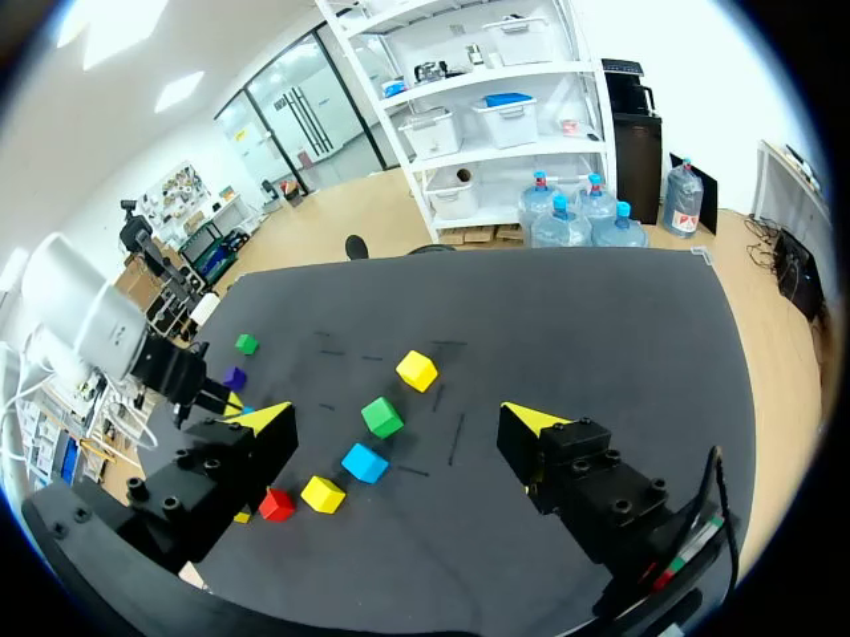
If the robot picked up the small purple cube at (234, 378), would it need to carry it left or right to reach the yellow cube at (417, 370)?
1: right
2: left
1
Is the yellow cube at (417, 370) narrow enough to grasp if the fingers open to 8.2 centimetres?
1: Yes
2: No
1
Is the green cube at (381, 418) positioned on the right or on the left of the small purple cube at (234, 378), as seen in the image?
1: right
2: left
1
